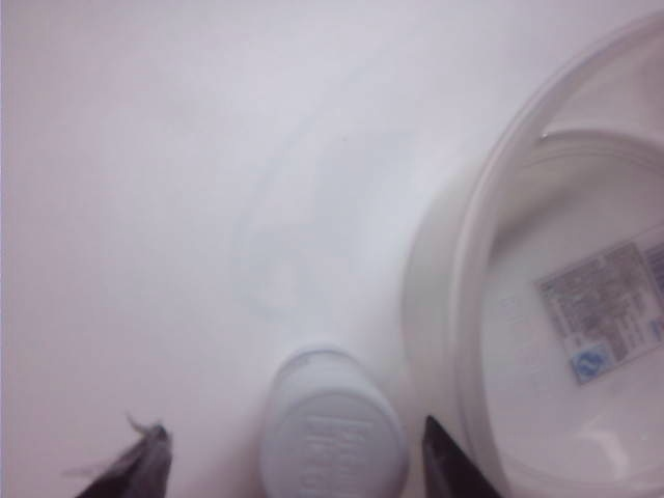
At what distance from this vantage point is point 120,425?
154mm

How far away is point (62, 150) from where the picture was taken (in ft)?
0.51

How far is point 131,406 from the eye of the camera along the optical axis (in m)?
0.15

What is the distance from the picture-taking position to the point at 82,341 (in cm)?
15.4

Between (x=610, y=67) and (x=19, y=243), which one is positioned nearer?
(x=19, y=243)

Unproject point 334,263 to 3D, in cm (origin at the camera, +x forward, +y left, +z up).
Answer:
(16.3, 0.2, -0.4)

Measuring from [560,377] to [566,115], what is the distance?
95 mm

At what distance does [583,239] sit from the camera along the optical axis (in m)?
0.17

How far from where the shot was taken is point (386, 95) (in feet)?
0.55

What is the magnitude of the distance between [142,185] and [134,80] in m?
0.04

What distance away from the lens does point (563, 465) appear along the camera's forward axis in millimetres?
167

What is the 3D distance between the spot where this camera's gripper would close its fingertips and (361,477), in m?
0.02

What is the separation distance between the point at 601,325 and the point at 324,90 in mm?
130

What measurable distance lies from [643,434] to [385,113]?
148mm

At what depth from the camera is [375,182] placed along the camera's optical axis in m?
0.17

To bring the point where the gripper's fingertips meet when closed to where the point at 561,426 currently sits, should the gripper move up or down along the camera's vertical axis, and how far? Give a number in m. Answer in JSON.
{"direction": "down", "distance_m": 0.025}

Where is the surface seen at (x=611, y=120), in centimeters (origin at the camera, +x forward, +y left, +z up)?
(17.5, -10.0, 4.8)

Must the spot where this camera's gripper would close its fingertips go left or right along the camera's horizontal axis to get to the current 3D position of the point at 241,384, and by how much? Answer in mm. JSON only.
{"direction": "left", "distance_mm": 24}

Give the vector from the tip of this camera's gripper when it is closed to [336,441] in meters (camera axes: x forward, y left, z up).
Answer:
(0.003, -0.008, -0.002)

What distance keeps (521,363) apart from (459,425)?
0.03m

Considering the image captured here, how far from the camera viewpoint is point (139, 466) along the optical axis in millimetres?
83

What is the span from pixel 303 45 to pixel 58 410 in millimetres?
147

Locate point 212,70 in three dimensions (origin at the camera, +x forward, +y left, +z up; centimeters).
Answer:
(16.2, 4.4, 6.2)
